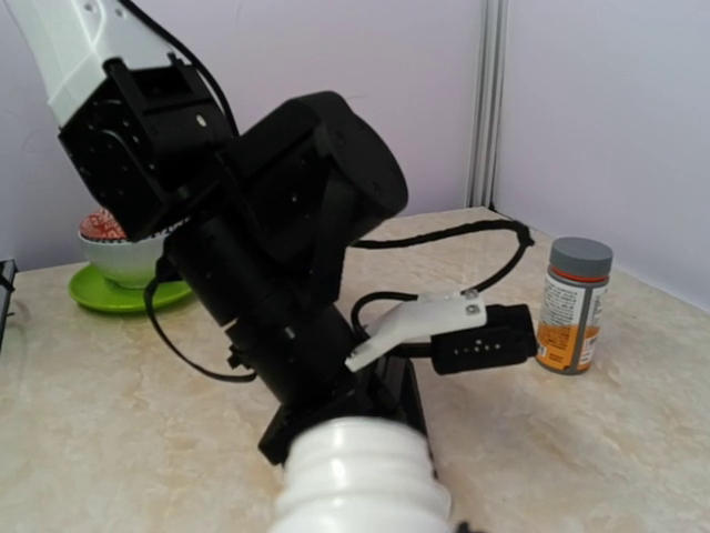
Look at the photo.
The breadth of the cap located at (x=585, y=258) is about 4.9 centimetres.
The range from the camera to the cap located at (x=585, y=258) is 42.5 centimetres.
